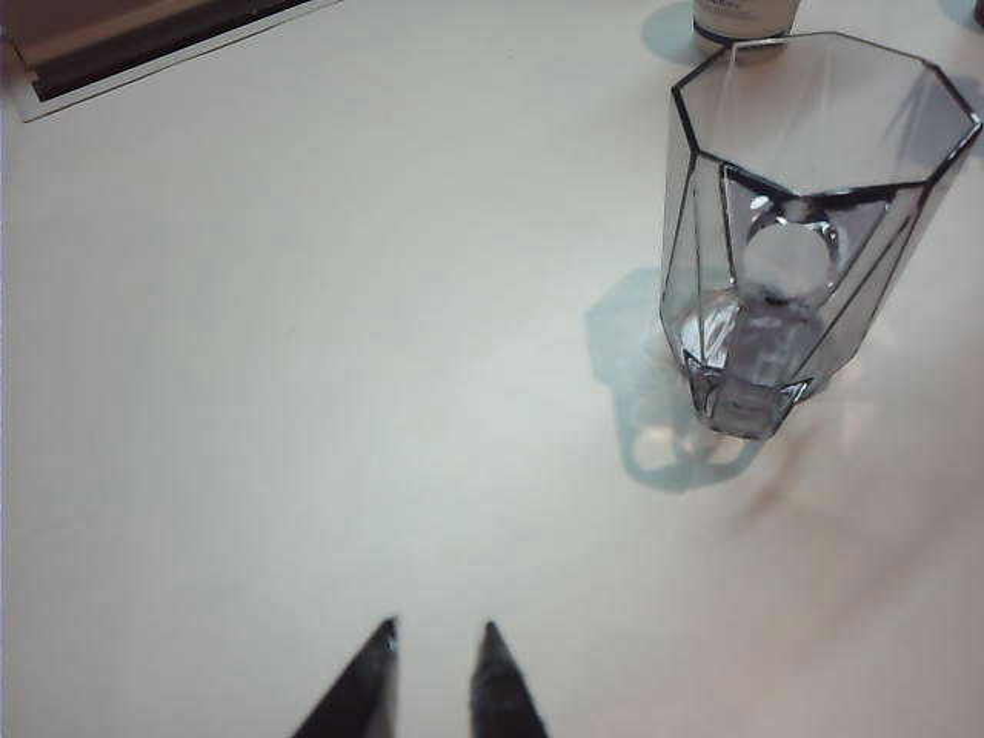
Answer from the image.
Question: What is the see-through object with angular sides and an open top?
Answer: It is a clear faceted container, like a drinking glass or small vase.

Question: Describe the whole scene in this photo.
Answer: A clear, faceted glass-like container stands on a pale surface toward the right, casting a bluish shadow. Part of a light-coloured container with a dark band shows behind it, and a brown and dark edged object or opening is in the top left corner. Two dark pointed gripper tips reach in from the bottom.

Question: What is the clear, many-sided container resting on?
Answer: A pale, flat surface

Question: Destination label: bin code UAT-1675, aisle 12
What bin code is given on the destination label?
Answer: UAT-1675

Question: How does the arm need to move the fingertips, in the gripper frame, to reach the spot at (800, 231) in centimeters? Answer in a sentence.
Answer: The fingertips need to go 8.0 centimeters right, 2.6 centimeters up and 10.3 centimeters forward.

